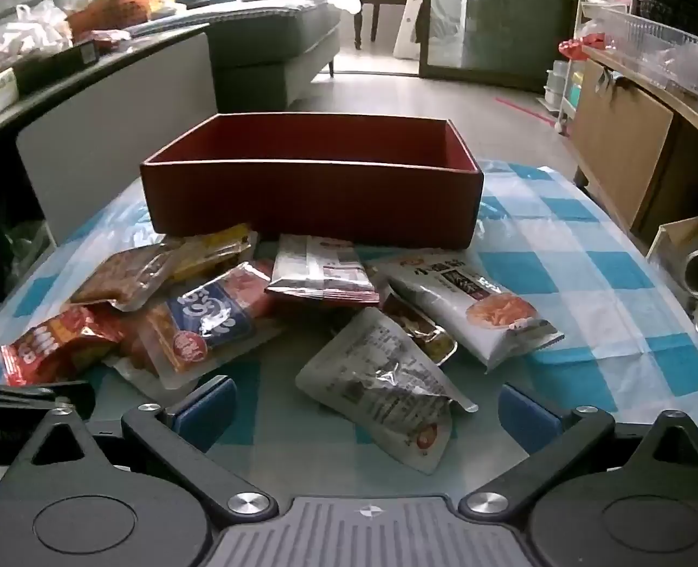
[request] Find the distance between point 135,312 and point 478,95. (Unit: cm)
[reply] 172.9 cm
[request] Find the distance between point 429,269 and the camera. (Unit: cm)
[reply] 28.4 cm
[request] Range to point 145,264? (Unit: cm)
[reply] 26.9 cm
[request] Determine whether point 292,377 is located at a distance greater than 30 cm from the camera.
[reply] no
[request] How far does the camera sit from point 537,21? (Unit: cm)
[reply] 149.5 cm
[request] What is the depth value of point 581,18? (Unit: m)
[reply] 0.983 m
